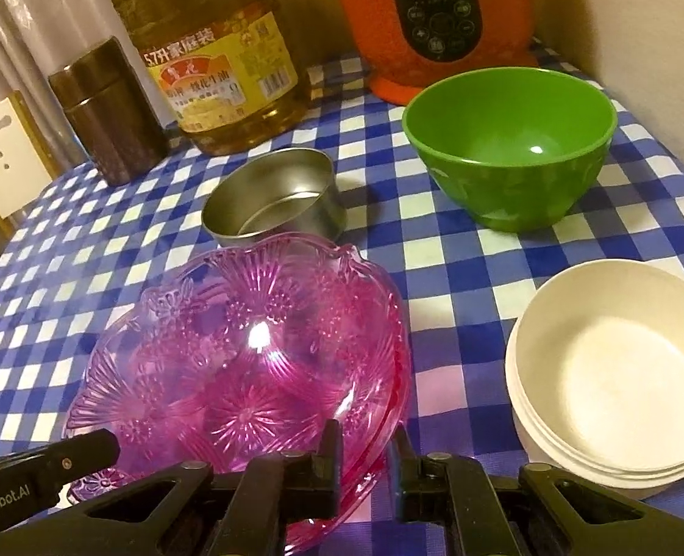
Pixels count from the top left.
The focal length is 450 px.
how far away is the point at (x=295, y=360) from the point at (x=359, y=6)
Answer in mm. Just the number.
375
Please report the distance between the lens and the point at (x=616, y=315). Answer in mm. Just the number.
225
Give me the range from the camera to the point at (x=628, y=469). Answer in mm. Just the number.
138
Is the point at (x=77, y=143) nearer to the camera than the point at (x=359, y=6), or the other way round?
point at (x=359, y=6)
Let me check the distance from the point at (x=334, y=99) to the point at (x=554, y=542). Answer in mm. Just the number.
553
